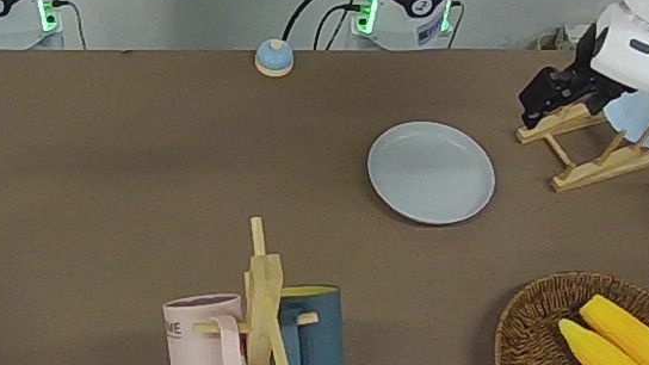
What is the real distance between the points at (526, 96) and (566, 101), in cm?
4.3
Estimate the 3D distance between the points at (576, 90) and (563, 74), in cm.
3.0
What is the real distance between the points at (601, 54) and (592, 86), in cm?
11.8
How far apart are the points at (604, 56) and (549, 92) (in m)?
0.105
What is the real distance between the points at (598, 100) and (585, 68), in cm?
12.4
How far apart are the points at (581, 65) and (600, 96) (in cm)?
12.0
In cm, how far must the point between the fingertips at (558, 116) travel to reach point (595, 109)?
4.5
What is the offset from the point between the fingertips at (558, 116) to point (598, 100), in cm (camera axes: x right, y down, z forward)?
4.2, -1.8, -1.3
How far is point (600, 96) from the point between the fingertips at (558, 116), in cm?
5.2
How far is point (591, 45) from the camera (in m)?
0.783
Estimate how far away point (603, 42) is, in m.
0.725
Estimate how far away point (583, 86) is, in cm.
82.9
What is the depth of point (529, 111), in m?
0.851
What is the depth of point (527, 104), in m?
0.855
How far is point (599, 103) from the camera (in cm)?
90.3
